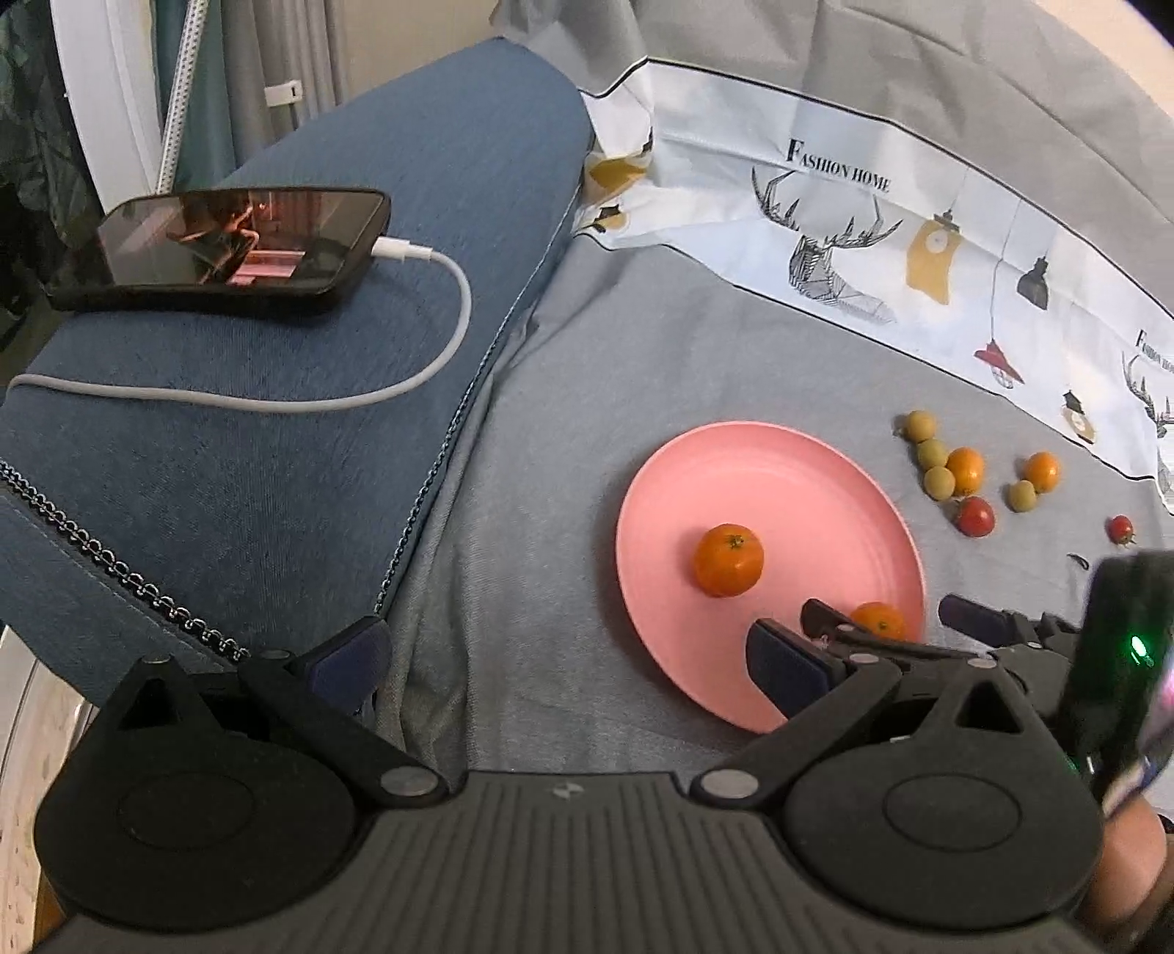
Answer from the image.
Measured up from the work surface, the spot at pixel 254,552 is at 11.5 cm.
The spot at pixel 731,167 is 4.6 cm above the work surface.
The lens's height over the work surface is 26.6 cm.
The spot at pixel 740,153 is 6.5 cm above the work surface.
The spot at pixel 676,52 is 16.5 cm above the work surface.
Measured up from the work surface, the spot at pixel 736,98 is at 12.9 cm.
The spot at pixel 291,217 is 15.9 cm above the work surface.
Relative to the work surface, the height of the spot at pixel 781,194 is 3.6 cm.
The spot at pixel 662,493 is 0.0 cm above the work surface.
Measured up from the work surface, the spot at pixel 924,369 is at 0.0 cm.
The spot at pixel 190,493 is 13.5 cm above the work surface.
